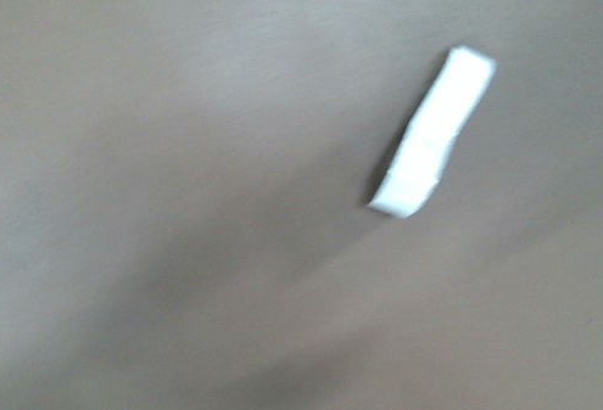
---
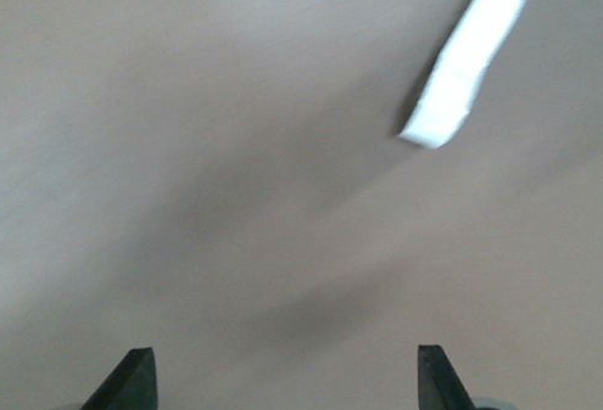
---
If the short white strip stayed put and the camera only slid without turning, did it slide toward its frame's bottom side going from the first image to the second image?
yes
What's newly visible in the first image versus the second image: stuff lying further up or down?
up
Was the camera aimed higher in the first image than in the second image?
yes
